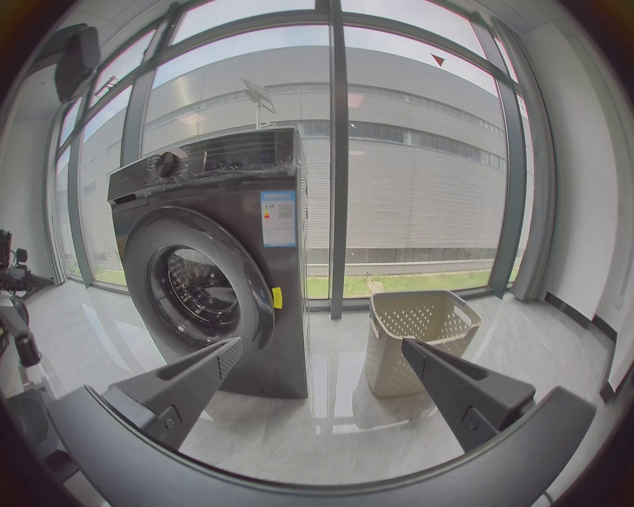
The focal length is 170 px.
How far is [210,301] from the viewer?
0.477 metres

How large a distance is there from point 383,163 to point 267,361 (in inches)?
40.22

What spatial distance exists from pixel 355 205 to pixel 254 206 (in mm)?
684

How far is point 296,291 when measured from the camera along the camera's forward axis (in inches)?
14.52

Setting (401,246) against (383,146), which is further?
(401,246)

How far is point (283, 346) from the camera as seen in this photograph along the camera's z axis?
41.9 cm

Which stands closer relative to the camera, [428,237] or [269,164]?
[269,164]

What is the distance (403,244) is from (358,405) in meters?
0.863

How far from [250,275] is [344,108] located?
84.1cm

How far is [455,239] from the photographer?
0.976 meters

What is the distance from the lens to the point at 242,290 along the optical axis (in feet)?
1.220

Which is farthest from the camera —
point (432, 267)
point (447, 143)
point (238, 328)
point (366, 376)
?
point (432, 267)

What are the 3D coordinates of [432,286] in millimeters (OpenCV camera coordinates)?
(855, 246, 1121)

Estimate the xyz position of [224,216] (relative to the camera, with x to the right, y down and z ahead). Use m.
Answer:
(-0.188, -0.074, 0.318)

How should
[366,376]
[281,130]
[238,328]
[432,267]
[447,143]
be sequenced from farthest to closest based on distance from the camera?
[432,267] > [447,143] > [366,376] > [238,328] > [281,130]

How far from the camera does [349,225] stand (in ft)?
3.031

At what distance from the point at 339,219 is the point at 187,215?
0.655m

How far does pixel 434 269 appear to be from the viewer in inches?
41.78

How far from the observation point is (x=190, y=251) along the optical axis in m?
0.395

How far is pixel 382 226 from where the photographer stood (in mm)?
932

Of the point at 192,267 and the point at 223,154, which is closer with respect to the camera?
the point at 223,154

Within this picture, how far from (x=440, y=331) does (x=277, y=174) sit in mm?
848

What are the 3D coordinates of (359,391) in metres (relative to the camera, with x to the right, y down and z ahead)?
(0.165, 0.540, 0.547)
